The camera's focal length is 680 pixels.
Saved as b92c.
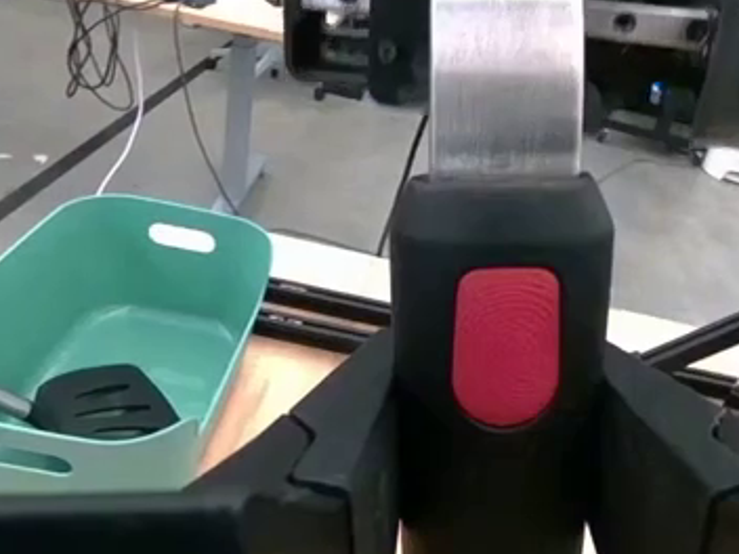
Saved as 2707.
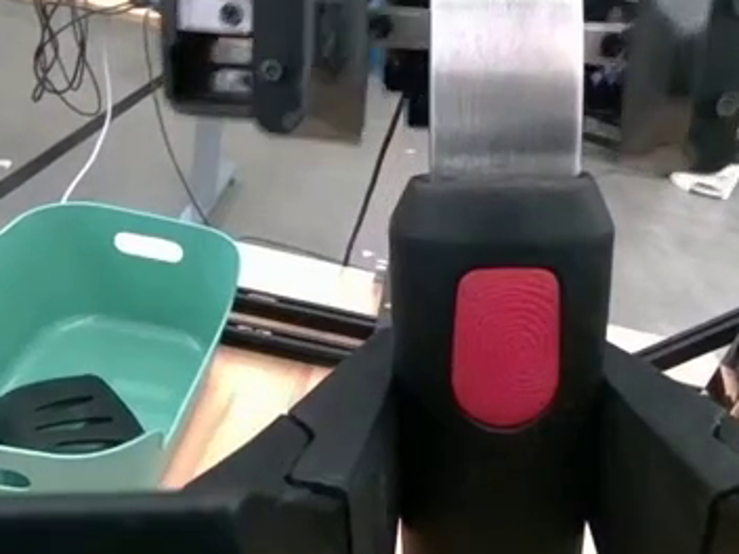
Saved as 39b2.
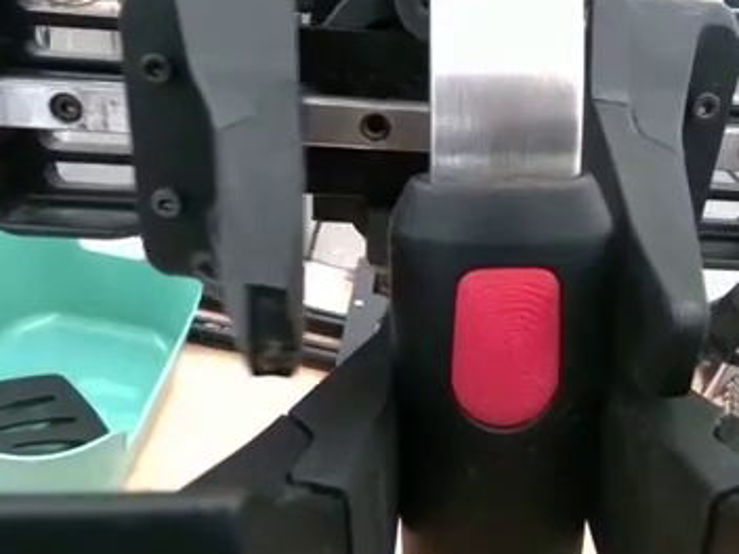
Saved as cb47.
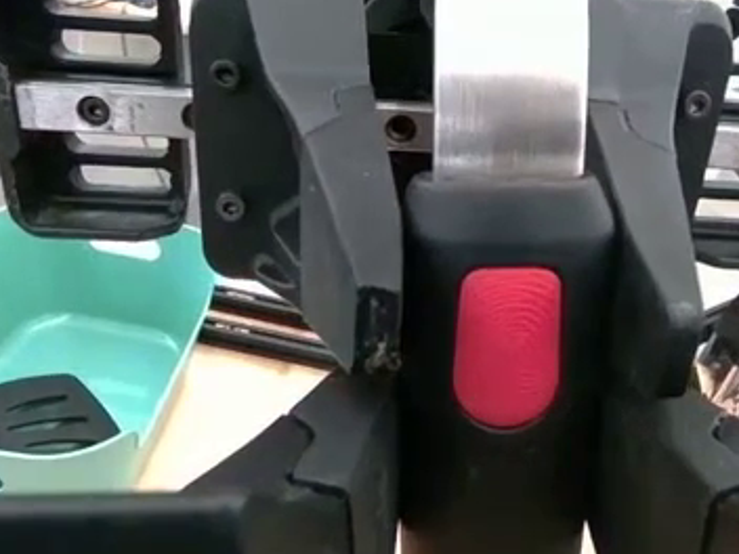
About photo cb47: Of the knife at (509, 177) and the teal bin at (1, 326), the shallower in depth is the knife.
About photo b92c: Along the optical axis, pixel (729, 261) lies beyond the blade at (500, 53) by 274.7 cm.
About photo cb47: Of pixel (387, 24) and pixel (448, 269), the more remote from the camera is pixel (387, 24).
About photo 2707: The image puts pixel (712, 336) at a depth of 58.8 cm.
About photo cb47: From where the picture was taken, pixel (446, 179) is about 7.8 cm away.
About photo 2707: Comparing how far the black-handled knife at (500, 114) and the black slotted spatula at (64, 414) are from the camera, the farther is the black slotted spatula.
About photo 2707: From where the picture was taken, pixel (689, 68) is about 14.5 cm away.
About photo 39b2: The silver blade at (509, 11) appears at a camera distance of 7.5 cm.
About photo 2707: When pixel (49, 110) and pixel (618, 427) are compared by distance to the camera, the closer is pixel (618, 427).
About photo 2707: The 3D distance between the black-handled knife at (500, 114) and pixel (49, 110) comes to 328.9 cm.
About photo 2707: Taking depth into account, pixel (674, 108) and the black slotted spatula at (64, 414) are 51.7 cm apart.
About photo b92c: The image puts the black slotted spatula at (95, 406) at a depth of 54.8 cm.
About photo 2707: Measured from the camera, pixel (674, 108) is 15.1 cm away.
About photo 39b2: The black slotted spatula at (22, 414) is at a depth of 53.4 cm.
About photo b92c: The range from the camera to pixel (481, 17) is 7.5 cm.
